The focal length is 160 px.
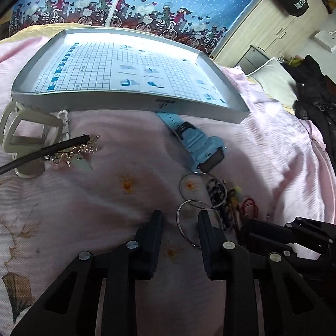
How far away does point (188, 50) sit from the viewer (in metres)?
0.323

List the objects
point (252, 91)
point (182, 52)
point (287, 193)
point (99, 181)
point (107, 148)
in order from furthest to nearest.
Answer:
point (252, 91) > point (182, 52) > point (287, 193) > point (107, 148) > point (99, 181)

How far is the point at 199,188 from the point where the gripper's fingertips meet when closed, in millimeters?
33

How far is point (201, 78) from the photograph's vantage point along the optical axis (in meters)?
0.297

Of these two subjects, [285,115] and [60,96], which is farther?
[285,115]

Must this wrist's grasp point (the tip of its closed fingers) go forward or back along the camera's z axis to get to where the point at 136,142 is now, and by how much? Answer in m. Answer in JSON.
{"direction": "forward", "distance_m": 0.026}

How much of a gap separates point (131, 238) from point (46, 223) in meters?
0.059

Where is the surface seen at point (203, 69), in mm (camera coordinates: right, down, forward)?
(84, -245, 330)

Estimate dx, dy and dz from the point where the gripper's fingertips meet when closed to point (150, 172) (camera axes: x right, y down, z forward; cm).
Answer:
(-2.3, -3.6, 0.2)

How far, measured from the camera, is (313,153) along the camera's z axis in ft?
1.117

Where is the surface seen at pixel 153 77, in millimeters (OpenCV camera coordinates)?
(-25, -148, 229)

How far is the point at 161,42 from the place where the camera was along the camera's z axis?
290 millimetres

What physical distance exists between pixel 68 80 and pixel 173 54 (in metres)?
0.265

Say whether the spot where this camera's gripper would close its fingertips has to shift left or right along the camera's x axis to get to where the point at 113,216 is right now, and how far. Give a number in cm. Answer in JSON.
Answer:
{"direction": "left", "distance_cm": 4.5}

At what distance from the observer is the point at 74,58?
181 millimetres

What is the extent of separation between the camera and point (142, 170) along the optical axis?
0.425ft

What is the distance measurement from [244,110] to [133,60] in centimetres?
22.0

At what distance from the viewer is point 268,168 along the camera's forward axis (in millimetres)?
224

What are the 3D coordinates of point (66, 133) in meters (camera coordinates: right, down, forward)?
(-0.098, -0.034, 0.128)

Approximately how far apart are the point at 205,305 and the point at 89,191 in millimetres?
116

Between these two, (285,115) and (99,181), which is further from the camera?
(285,115)

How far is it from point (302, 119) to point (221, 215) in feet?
2.654

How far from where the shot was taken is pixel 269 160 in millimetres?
242

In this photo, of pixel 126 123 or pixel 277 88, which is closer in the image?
pixel 126 123

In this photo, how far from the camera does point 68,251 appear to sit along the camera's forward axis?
73mm

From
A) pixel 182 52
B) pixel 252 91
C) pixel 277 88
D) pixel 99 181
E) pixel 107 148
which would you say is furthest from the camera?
pixel 277 88

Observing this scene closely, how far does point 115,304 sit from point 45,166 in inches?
4.25
